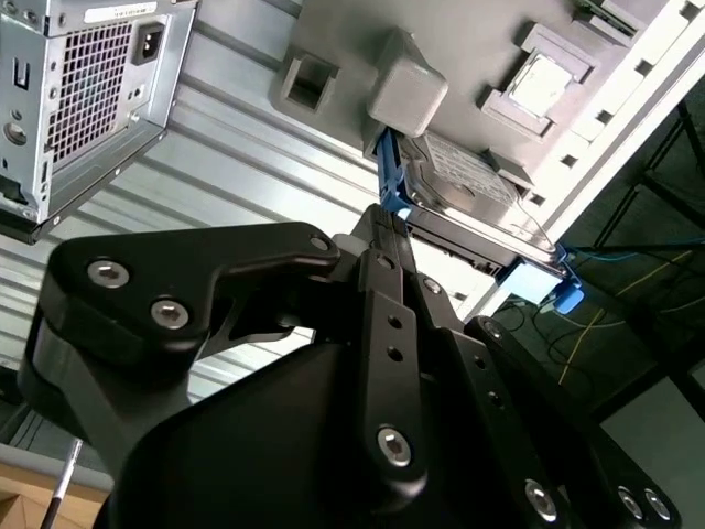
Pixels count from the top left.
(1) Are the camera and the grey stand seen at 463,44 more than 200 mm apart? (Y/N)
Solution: Y.
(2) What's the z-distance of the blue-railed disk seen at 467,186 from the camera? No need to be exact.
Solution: 257 mm.
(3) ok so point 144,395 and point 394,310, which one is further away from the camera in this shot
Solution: Point 394,310.
